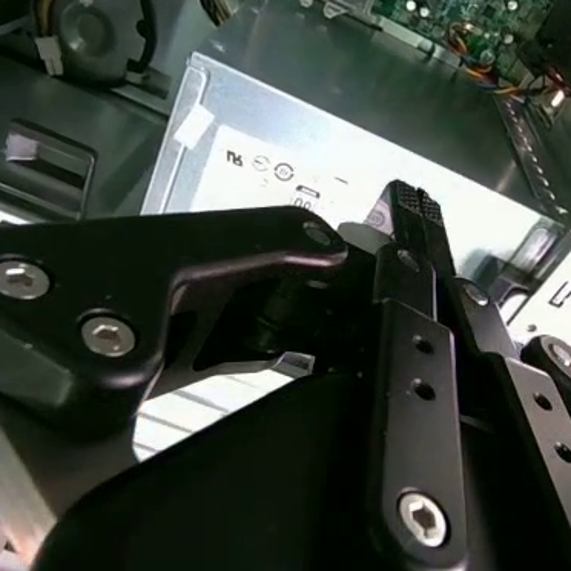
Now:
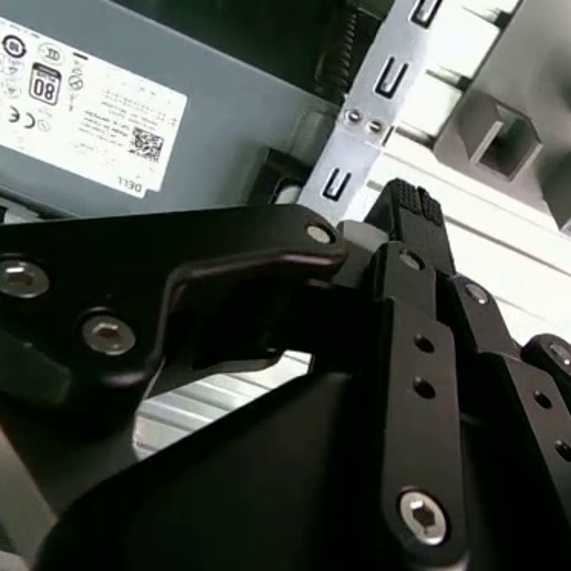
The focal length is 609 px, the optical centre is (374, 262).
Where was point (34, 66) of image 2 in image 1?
[297, 188]
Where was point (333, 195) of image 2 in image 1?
[557, 303]
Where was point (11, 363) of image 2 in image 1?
on the gripper
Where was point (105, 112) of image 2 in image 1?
hidden
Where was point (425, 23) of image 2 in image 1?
out of view
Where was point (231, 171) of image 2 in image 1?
hidden
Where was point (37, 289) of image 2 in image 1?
on the gripper
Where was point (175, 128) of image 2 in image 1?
hidden
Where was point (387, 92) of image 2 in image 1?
out of view
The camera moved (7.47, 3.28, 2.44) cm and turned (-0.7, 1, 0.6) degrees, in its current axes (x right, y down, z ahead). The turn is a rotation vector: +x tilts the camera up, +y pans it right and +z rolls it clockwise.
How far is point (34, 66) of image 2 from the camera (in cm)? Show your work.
Same point in image 1: (297, 188)
Lens distortion: small
Without the rotation = (297, 188) rotated by (0.7, -1, -0.6) degrees = (285, 181)
Disparity in x = 285 - 34 = 251 px
Pixels from centre = 285 - 374 = -89 px
Depth = (focal length * move right - pixels from centre * move ahead) / disparity = (609 * 7.47 - (-89) * 2.44) / 251 = (4549.23 - (-217.16)) / 251 = 4766.39 / 251 = 19.0 cm
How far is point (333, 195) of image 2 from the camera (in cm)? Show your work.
Same point in image 1: (557, 303)
Lens distortion: small
Without the rotation = (557, 303) rotated by (0.7, -1, -0.6) degrees = (546, 293)
Disparity in x = 546 - 333 = 213 px
Pixels from centre = 546 - 374 = 172 px
Depth = (focal length * move right - pixels from centre * move ahead) / disparity = (609 * 7.47 - 172 * 2.44) / 213 = (4549.23 - 419.68) / 213 = 4129.55 / 213 = 19.4 cm
